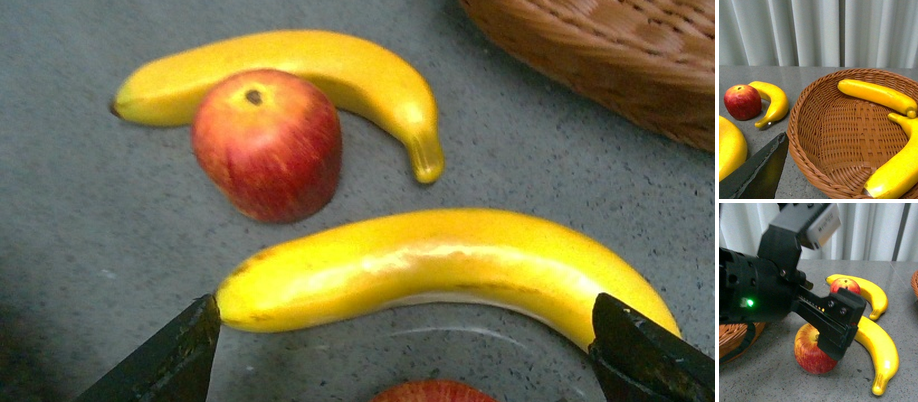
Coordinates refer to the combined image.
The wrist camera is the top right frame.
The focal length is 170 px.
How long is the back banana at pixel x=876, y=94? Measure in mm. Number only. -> 176
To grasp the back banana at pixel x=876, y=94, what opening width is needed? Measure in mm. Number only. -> 39
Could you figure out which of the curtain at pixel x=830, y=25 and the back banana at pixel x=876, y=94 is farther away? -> curtain
